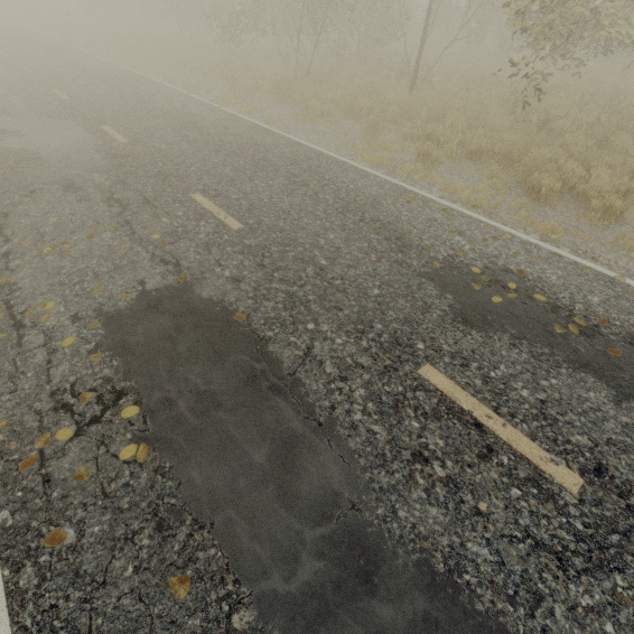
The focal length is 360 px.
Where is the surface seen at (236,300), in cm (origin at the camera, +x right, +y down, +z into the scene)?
(-97, -20, 429)

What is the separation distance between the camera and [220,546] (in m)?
2.48

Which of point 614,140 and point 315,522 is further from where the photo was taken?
point 614,140

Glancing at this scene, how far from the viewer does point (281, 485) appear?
9.11ft

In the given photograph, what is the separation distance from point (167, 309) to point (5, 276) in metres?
2.42

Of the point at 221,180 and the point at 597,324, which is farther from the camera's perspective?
the point at 221,180

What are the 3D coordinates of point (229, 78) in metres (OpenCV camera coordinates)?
(-3.40, -9.15, 13.60)

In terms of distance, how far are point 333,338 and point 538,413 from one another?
2.02m

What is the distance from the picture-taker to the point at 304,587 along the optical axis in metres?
2.33

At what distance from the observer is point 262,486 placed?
9.08ft

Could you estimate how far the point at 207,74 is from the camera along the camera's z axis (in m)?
15.2

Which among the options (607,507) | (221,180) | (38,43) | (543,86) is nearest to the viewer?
(607,507)

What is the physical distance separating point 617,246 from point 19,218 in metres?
9.76

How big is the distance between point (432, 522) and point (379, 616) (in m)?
0.70

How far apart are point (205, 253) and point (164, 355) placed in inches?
72.4

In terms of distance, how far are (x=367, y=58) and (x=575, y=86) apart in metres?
9.08

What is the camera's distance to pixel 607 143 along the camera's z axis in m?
9.64

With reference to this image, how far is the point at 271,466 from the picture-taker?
9.44ft

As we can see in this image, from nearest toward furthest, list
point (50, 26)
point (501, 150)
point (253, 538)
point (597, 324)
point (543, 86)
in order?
point (253, 538)
point (597, 324)
point (501, 150)
point (543, 86)
point (50, 26)

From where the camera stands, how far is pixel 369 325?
4.05m

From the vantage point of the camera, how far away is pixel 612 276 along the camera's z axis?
5157 mm

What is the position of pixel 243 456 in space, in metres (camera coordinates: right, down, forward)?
(-0.61, 1.14, 2.93)
